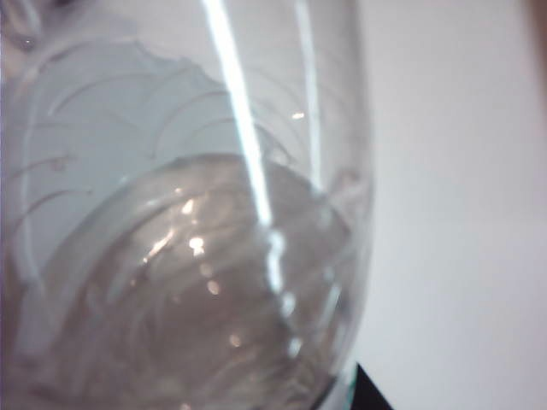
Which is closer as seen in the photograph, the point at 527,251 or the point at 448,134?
the point at 448,134

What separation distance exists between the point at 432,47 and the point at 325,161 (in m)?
0.164

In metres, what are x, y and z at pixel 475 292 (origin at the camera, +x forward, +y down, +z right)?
(0.354, 0.080, 0.179)

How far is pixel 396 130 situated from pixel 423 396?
22.1 centimetres

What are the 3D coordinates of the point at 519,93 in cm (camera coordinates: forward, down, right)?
(36.9, -10.4, 22.8)

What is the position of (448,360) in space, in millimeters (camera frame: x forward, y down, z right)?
(339, 137, 148)

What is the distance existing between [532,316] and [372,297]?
0.237 m

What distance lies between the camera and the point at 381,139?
282mm

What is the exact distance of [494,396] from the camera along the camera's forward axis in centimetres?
38.2

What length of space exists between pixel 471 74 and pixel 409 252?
16.0cm

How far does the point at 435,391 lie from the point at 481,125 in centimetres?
23.3

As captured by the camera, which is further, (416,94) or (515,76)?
(515,76)

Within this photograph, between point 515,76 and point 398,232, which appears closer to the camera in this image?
point 398,232

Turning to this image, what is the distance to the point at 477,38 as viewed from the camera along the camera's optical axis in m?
0.331

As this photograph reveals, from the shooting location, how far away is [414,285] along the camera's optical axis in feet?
1.019

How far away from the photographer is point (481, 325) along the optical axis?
1.189 feet

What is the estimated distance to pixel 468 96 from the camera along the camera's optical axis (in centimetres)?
33.0

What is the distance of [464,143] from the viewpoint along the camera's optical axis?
1.087 feet

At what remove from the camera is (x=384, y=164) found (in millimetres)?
284

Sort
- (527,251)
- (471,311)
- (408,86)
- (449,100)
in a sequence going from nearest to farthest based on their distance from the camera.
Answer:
(408,86) → (449,100) → (471,311) → (527,251)

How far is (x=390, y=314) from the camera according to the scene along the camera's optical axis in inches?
11.74

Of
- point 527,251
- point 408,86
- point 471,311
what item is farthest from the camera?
point 527,251

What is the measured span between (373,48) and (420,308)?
0.204 metres
